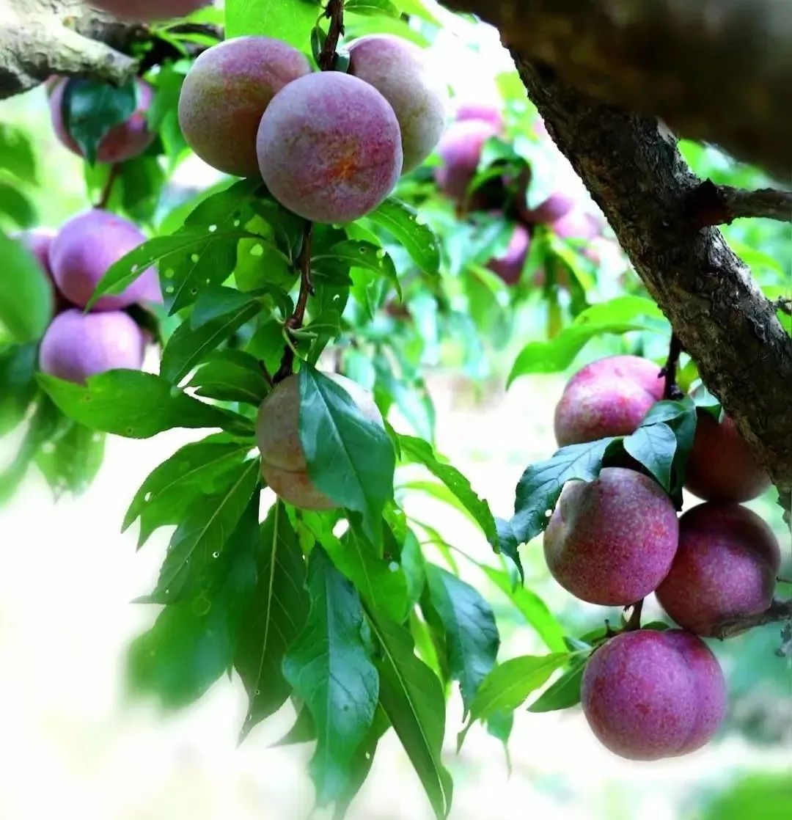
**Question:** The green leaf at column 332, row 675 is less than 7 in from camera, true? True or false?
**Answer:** false

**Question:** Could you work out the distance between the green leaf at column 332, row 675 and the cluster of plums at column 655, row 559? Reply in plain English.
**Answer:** I'd say 4.8 in.

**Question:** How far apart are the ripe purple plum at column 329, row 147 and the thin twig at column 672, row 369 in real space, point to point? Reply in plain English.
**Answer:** About 6.6 in.

